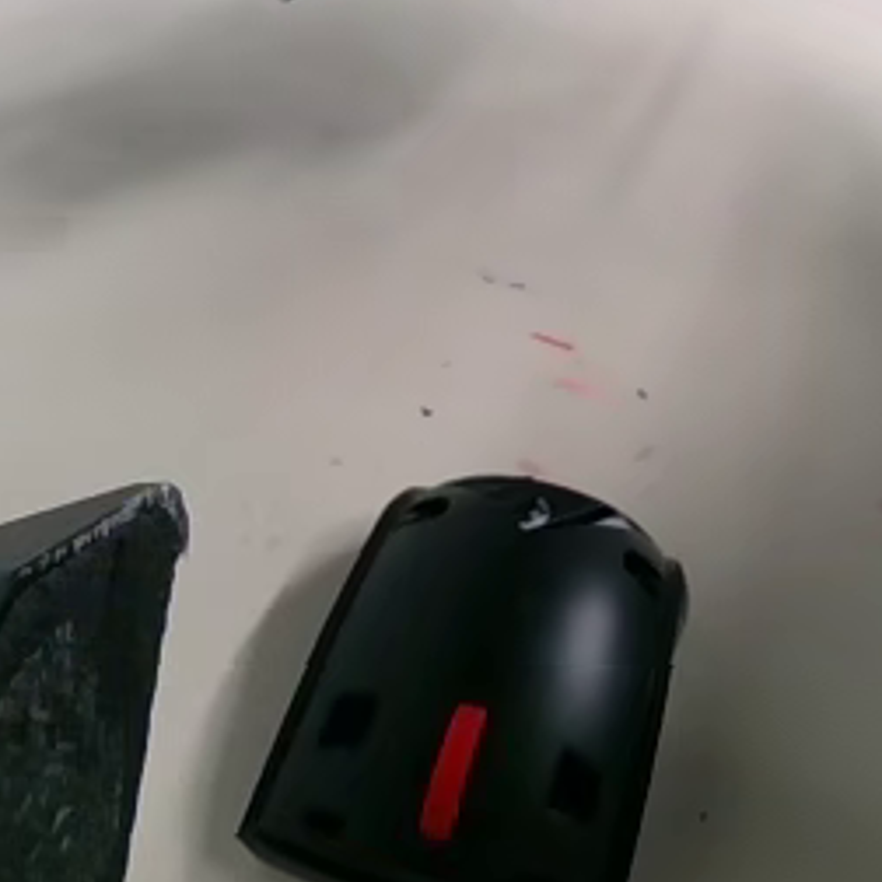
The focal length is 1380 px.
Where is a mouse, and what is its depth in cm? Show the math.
Pixel: (456, 778)
Edges: (316, 645), (651, 756)
Size in the image = √((651 - 316)² + (756 - 645)²) = 353 px
Actual size ≈ 5.6 cm
Distance from the camera = focal length · actual size / size in the image = 1380 · 5.6 / 353 = 21.9 cm
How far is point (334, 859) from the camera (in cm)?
19.9
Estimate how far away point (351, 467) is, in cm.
29.2
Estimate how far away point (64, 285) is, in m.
0.332
